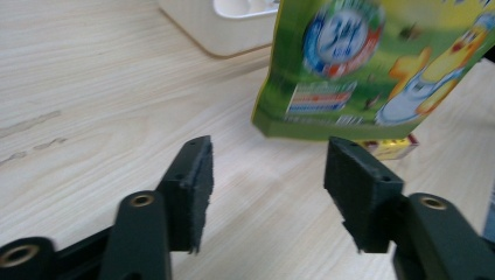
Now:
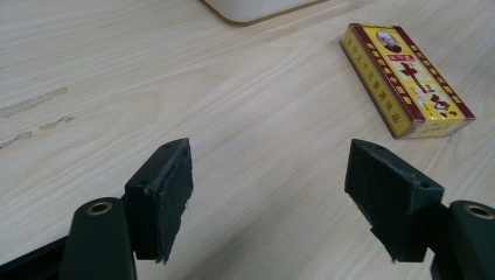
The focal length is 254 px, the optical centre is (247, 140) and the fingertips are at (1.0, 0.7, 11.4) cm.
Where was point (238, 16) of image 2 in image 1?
[220, 50]
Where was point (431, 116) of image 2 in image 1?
[383, 141]
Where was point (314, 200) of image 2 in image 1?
[284, 214]
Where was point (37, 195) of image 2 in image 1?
[31, 210]
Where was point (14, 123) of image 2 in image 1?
[10, 143]
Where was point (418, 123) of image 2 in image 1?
[372, 147]
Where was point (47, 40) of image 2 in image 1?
[41, 66]
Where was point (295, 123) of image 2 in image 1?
[269, 146]
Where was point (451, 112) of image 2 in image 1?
[399, 139]
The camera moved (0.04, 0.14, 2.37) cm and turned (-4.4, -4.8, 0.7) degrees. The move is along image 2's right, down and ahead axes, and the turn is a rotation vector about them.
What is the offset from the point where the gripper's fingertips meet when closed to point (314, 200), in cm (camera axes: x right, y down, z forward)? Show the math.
Same point in image 1: (284, 214)
Lens distortion: small
Corrected for the turn = (284, 214) rotated by (4.4, 4.8, -0.7) degrees = (306, 194)
Shift in x = 306 - 314 = -8 px, too small to triangulate
Estimated depth ~ 16.0 cm
Right of the camera = (x - centre x) * depth / focal length = (314 - 247) * 16.0 / 254 = 4.2 cm
Down from the camera = (y - centre y) * depth / focal length = (200 - 140) * 16.0 / 254 = 3.8 cm
From the fingertips = (right, down, depth) - fingertips = (4.2, 3.8, 16.0) - (1.0, 0.7, 11.4) = (3.2, 3.1, 4.6) cm
Between the fingers? no
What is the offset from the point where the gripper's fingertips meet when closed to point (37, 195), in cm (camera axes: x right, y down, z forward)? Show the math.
Same point in image 1: (31, 210)
Lens distortion: small
Corrected for the turn = (31, 210) rotated by (4.4, 4.8, -0.7) degrees = (69, 188)
Shift in x = 69 - 37 = 32 px
Pixels from centre = 69 - 247 = -178 px
Depth = (focal length * move right - pixels from centre * move ahead) / shift = (254 * 0.04 - (-178) * 2.37) / 32 = (10.16 - (-421.86)) / 32 = 432.02 / 32 = 13.5 cm
Right of the camera ~ -11.3 cm
Down from the camera ~ 3.0 cm
From the fingertips = (right, down, depth) - fingertips = (-11.3, 3.0, 13.5) - (1.0, 0.7, 11.4) = (-12.3, 2.3, 2.1) cm
Between the fingers? no
